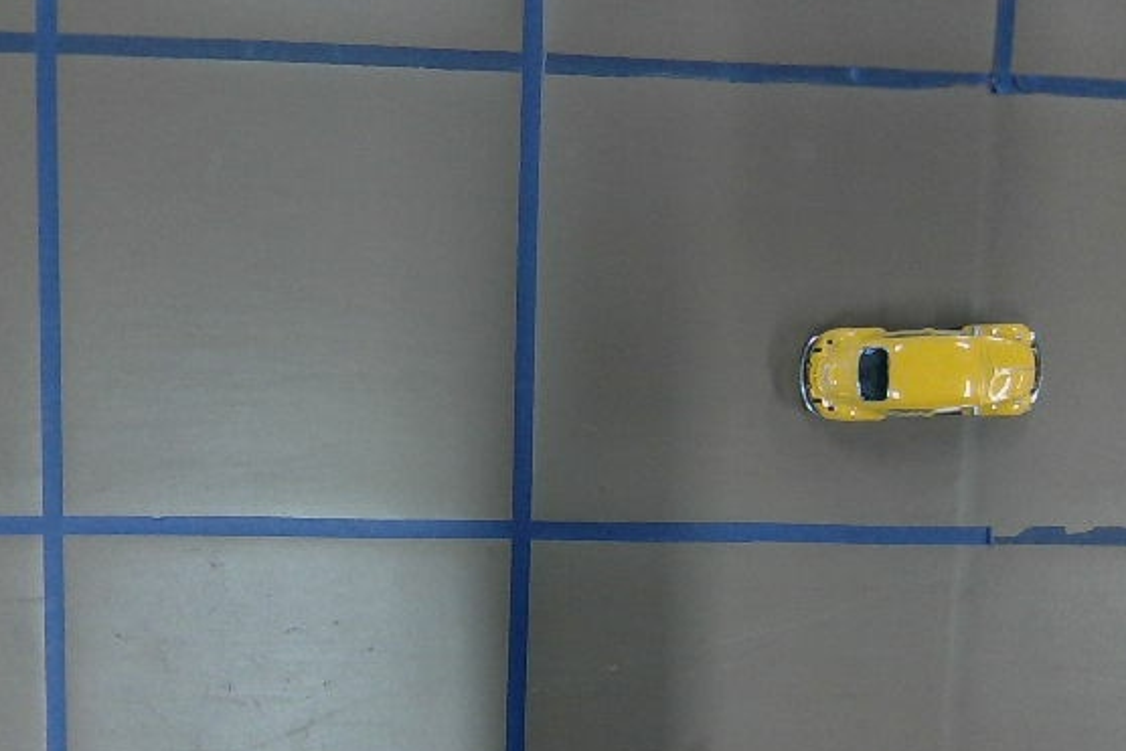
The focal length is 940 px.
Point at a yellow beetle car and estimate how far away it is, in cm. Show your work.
Location: (924, 373)
Edges: (800, 376), (1039, 370)
Size in pixels = √((1039 - 800)² + (376 - 370)²) = 239 px
Physical size ≈ 11.9 cm
Depth = focal length × physical size / size in pixels = 940 × 11.9 / 239 = 46.8 cm
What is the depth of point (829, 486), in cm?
50.4
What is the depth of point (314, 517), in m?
0.49
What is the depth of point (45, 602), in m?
0.48
